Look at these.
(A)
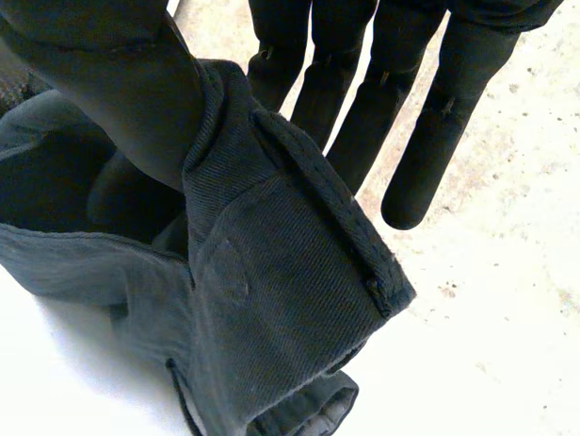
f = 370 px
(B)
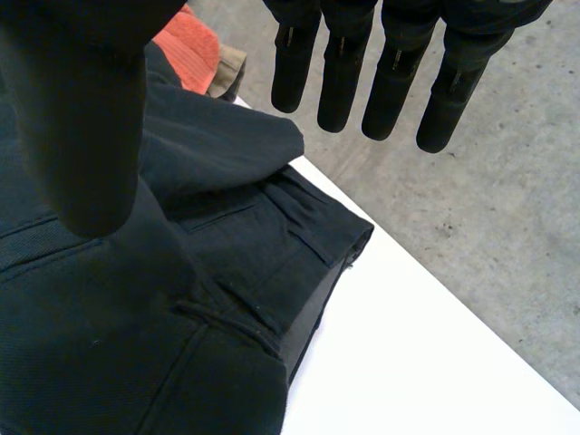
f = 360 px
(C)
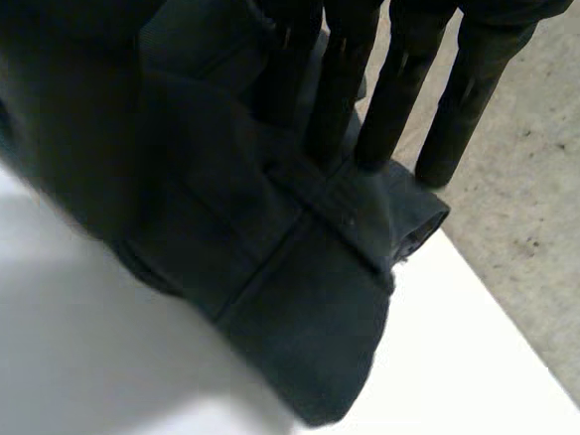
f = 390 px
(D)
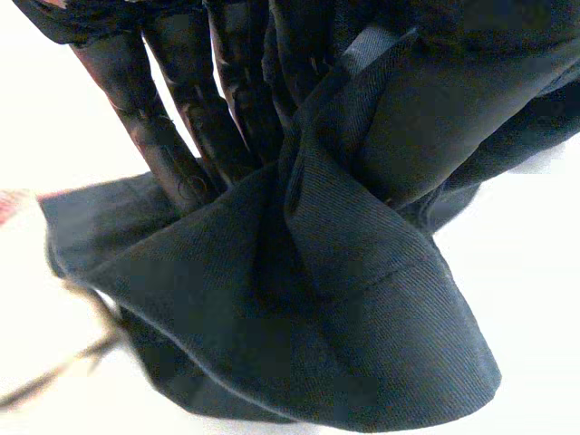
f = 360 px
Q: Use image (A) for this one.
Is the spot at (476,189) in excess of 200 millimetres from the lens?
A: Yep.
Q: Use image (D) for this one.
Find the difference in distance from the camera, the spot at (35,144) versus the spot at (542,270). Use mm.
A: It's 108 millimetres farther away.
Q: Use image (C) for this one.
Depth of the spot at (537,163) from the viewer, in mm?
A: Its depth is about 467 millimetres.
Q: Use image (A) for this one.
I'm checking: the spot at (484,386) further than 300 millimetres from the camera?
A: Yep.
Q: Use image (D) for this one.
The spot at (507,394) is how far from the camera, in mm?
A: Depth: 164 millimetres.
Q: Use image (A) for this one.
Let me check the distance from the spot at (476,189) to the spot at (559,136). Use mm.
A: I'd say 119 millimetres.
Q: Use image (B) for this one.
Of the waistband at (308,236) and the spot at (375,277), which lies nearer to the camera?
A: That would be the waistband at (308,236).
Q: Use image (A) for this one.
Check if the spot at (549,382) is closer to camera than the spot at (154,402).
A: Nope.
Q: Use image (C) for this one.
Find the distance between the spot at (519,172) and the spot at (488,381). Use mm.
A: My estimate is 293 millimetres.
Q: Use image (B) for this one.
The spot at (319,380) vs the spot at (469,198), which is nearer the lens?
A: That's the spot at (319,380).
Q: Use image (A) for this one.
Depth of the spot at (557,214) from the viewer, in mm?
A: Roughly 493 millimetres.
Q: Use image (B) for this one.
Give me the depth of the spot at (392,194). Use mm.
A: The spot at (392,194) sits about 624 millimetres away.
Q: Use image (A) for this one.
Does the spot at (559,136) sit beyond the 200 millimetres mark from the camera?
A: Yep.
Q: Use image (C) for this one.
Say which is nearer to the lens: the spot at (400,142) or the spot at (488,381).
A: the spot at (488,381)
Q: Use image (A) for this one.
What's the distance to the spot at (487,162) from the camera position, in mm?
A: Roughly 531 millimetres from the viewpoint.
